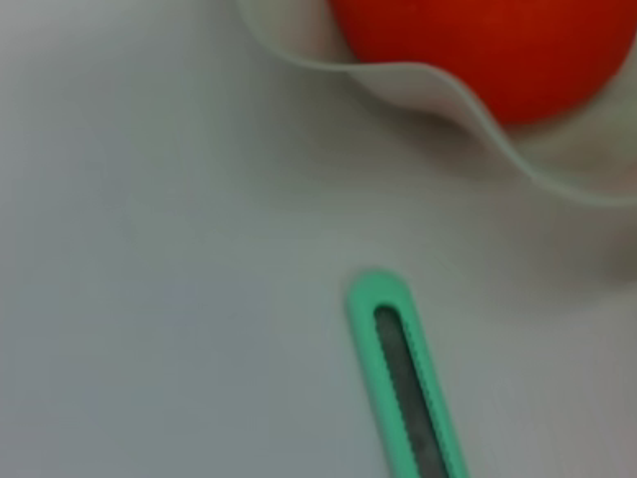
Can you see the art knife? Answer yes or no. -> Yes.
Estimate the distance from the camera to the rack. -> I can't find the rack in this picture.
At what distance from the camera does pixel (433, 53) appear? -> 24.1 centimetres.
